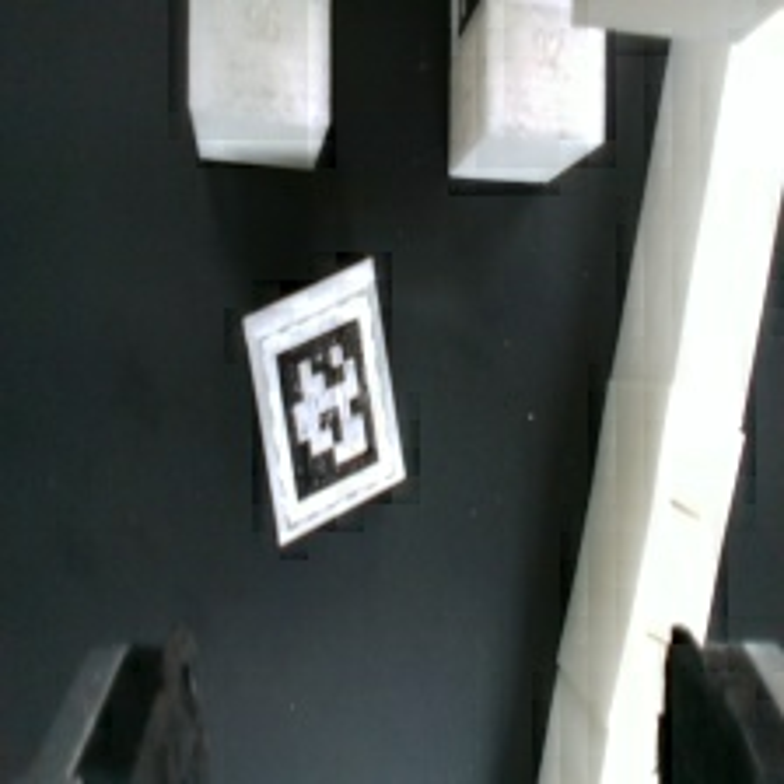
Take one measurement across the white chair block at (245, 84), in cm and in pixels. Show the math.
Actual span ≈ 3.0 cm
Edges: (190, 84), (327, 84)
Span in pixels = 327 − 190 = 137 px
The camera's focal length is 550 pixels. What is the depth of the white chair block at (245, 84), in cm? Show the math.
Distance from the camera = focal length × actual span ÷ span in pixels = 550 × 3.0 ÷ 137 = 12.0 cm
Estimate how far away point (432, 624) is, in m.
0.162
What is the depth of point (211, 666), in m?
0.154
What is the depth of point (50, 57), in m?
0.146
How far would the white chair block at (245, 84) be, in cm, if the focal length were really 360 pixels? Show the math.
Distance from the camera = focal length × actual span ÷ span in pixels = 360 × 3.0 ÷ 137 = 7.9 cm
